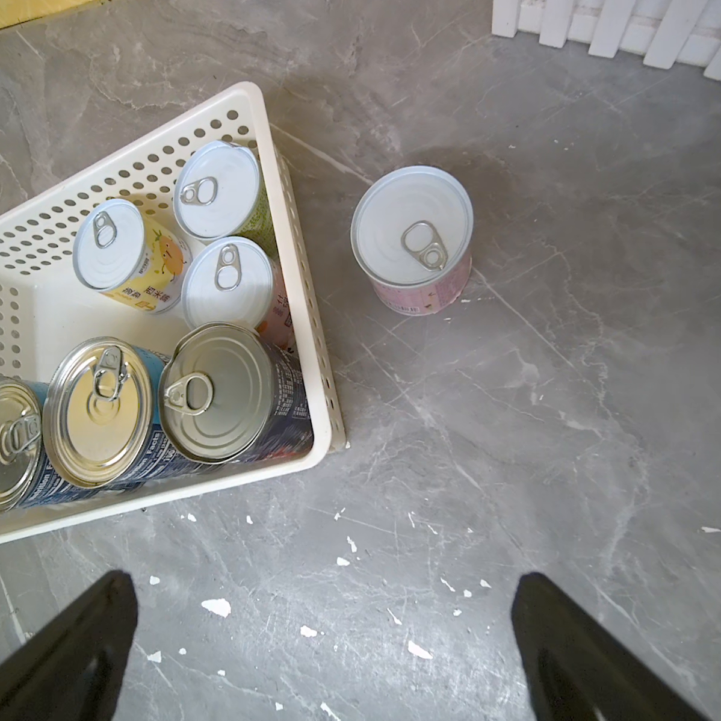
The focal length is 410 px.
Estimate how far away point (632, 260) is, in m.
0.264
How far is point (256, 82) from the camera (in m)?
0.395
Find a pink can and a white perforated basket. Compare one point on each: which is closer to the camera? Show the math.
Pink can: pixel (410, 233), depth ~ 25.5 cm
White perforated basket: pixel (17, 310), depth ~ 42.7 cm
Compare the depths: 25.5 < 42.7
Answer: pink can
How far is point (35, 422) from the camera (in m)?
0.268
